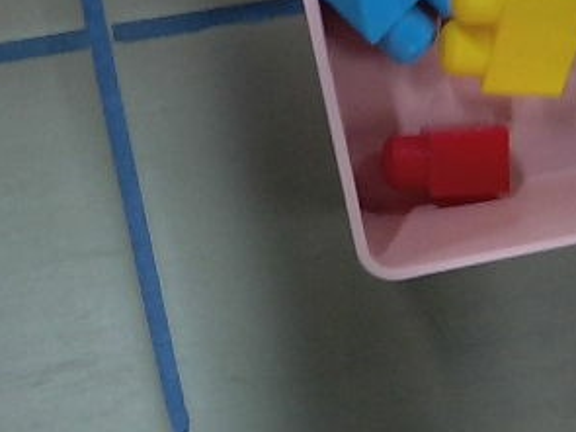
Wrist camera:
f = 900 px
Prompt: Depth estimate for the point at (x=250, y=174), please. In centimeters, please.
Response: 45.4 centimeters.

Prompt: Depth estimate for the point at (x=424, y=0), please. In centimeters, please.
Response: 42.1 centimeters.

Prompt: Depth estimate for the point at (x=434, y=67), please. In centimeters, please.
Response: 44.4 centimeters.

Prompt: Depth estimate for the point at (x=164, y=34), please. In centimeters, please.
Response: 44.0 centimeters.

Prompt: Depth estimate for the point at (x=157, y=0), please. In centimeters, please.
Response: 43.7 centimeters.

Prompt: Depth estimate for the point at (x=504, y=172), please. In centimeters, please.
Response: 42.7 centimeters.

